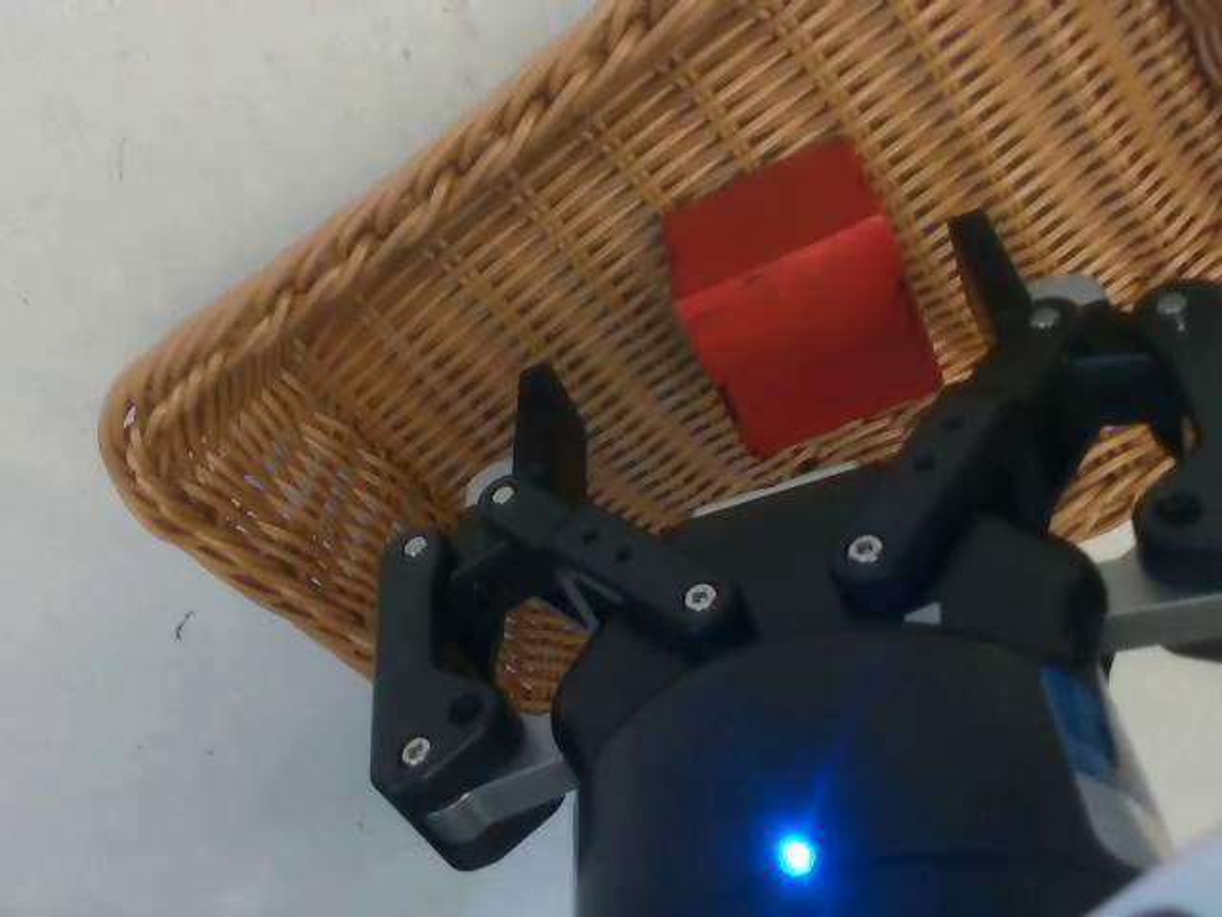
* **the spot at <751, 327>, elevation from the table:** 7 cm
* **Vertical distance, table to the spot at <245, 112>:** 0 cm
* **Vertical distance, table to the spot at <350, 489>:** 3 cm
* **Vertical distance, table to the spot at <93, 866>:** 0 cm
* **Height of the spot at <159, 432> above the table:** 7 cm
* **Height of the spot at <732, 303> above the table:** 7 cm
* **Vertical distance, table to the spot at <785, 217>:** 5 cm
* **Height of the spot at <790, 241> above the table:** 6 cm
